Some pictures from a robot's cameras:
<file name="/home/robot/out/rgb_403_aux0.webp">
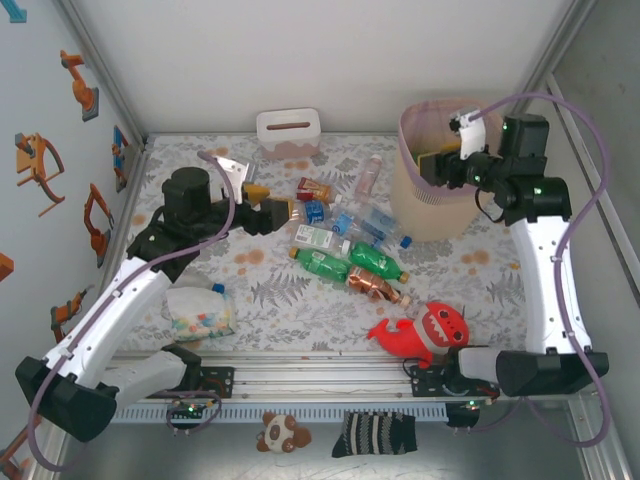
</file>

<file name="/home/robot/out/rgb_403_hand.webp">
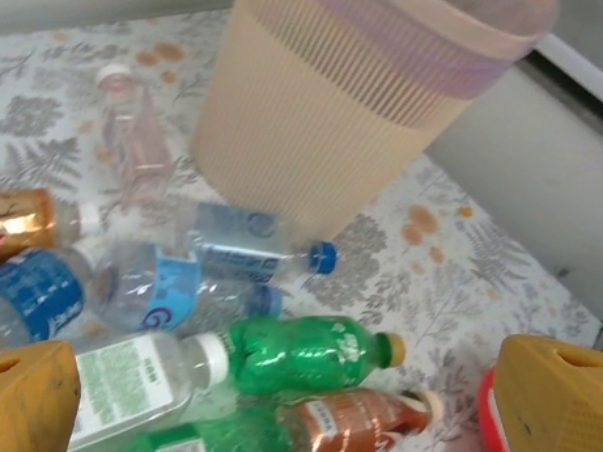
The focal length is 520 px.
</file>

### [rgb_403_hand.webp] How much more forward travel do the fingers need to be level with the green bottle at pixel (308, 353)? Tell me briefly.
Roughly 23.7cm.

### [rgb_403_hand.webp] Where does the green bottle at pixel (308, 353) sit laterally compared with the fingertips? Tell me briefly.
Probably 2.1cm to the right.

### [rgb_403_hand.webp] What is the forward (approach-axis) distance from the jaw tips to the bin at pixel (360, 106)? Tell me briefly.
Around 32.0cm to go.

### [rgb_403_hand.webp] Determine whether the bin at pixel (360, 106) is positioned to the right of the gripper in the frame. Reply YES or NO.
YES

